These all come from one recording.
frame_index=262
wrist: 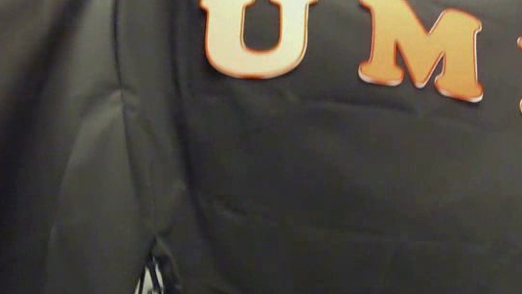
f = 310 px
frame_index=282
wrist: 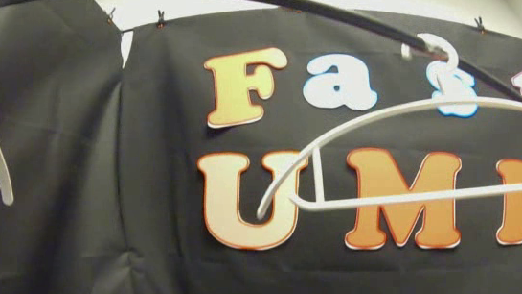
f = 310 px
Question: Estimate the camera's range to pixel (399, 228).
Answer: 78.9 centimeters

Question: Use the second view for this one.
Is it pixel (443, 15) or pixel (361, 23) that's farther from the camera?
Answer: pixel (443, 15)

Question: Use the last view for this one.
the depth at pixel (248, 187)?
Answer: 91.2 centimeters

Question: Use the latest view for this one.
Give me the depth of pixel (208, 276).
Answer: 87.1 centimeters

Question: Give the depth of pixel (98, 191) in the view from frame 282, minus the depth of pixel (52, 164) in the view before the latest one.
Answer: 19.3 centimeters

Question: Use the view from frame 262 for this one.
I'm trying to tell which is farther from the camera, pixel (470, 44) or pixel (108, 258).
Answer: pixel (108, 258)

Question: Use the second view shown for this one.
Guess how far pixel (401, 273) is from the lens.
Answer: 75.4 centimeters

